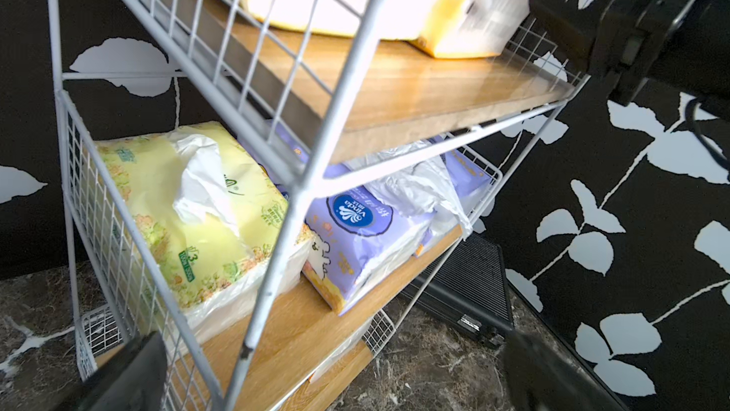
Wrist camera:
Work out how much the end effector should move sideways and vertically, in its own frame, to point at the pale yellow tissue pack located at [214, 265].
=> 2.5 inches left, then 1.3 inches down
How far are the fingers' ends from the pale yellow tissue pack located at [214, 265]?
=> 3.8 inches
